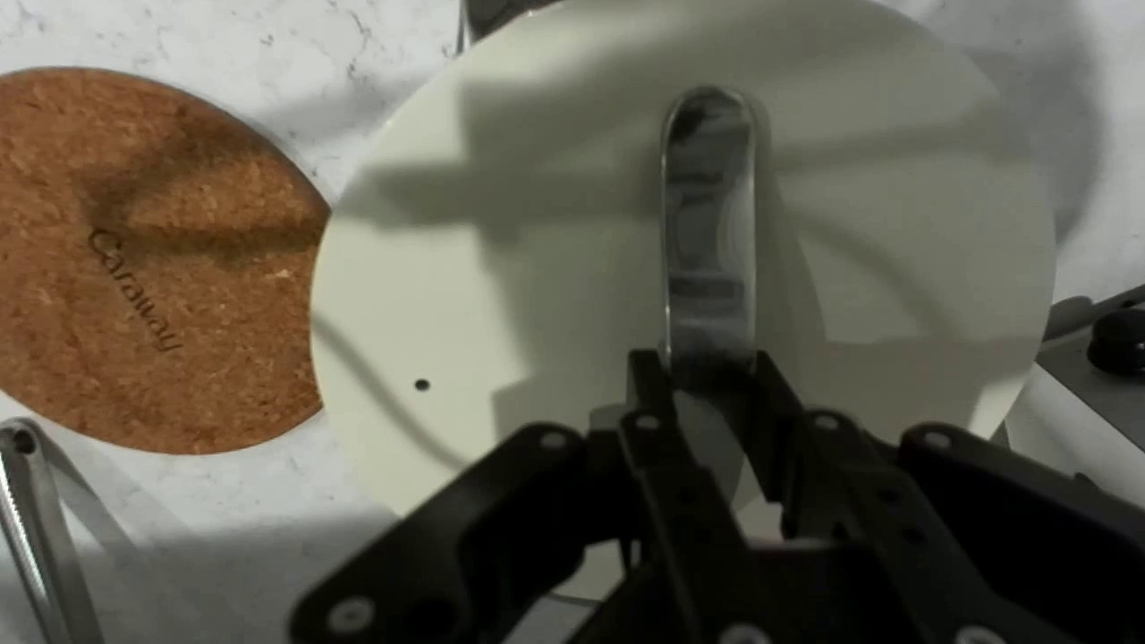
From the lens, the shiny metal handle at column 709, row 128 is about 145 millimeters away.
The physical width of the shiny metal handle at column 709, row 128 comes out to 21 millimeters.
Physically, the shiny metal handle at column 709, row 128 is about 63 millimeters in length.
